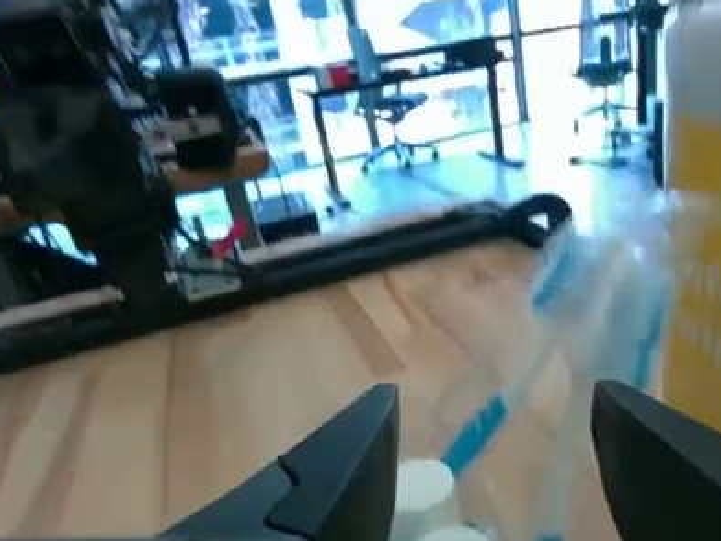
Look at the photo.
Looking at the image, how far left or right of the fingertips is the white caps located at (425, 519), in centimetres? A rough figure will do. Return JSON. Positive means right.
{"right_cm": -2}
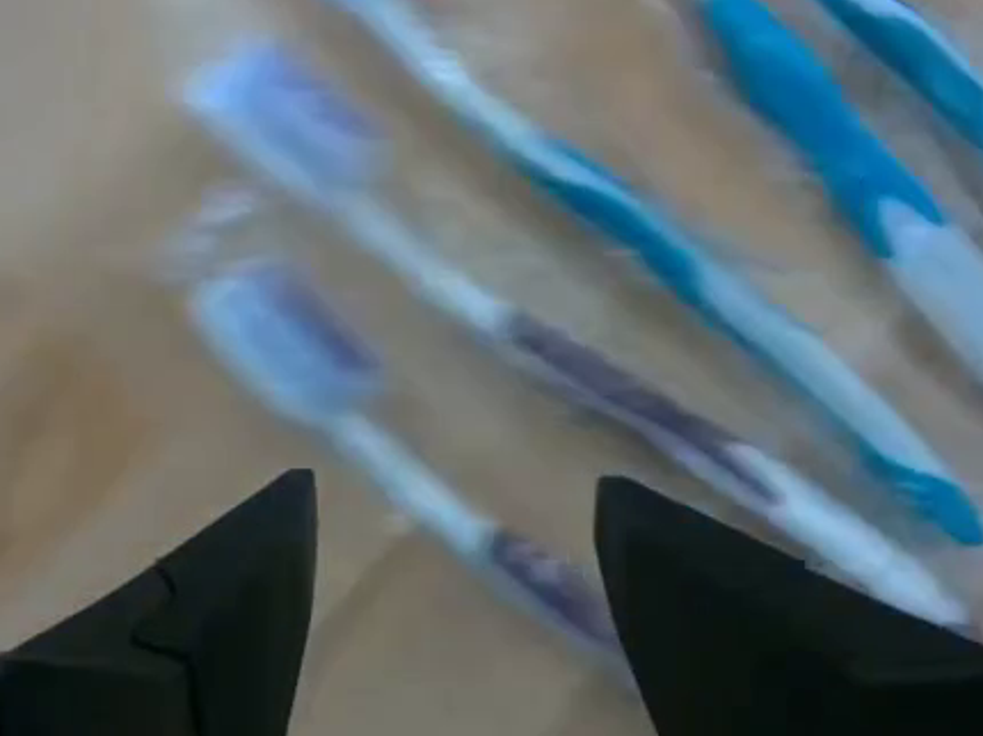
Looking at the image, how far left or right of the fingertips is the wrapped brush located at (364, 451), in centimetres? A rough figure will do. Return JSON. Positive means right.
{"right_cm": -2}
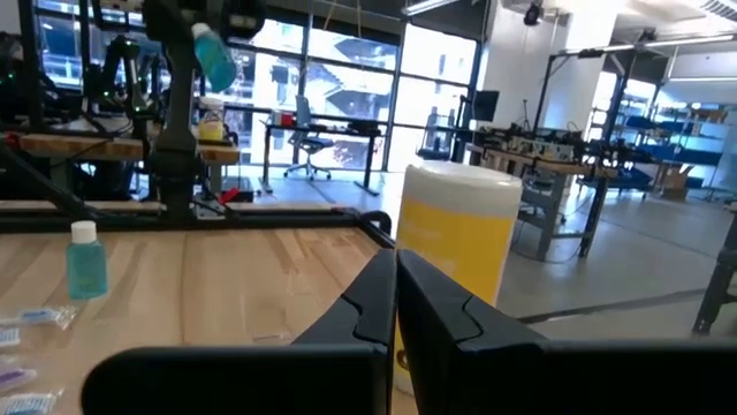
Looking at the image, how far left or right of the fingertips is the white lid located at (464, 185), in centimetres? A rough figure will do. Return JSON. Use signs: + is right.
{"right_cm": 7}
